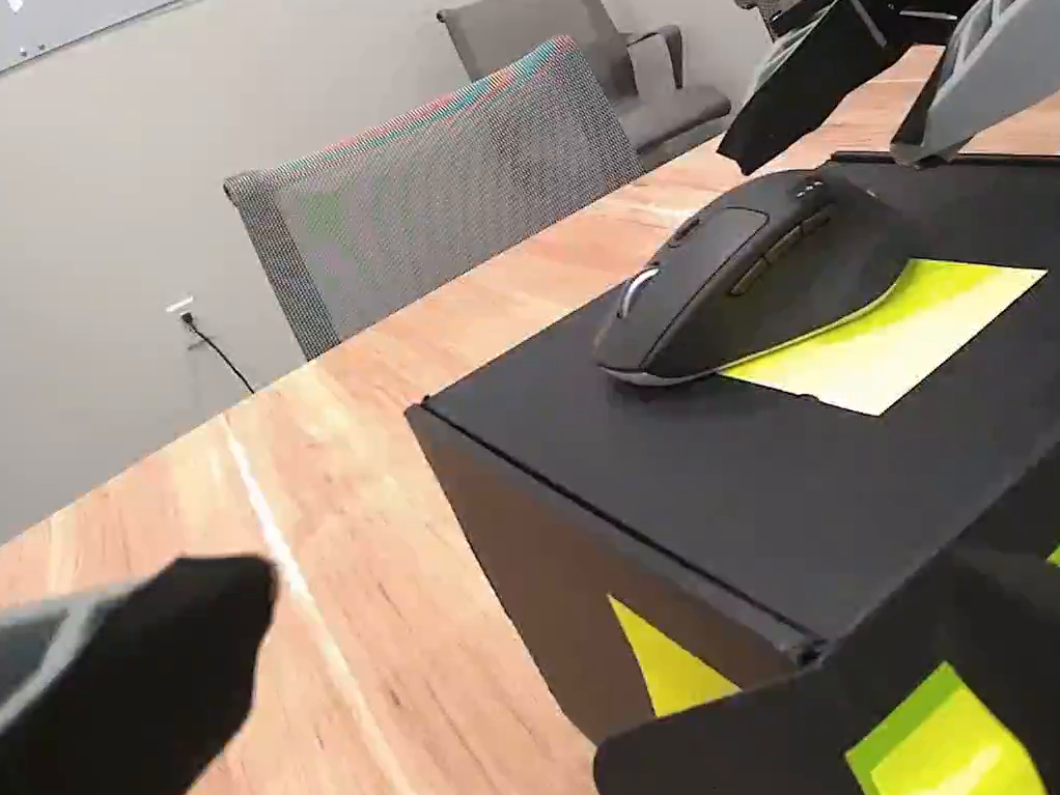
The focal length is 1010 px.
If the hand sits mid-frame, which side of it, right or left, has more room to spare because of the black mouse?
left
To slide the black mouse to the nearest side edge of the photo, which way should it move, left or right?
right
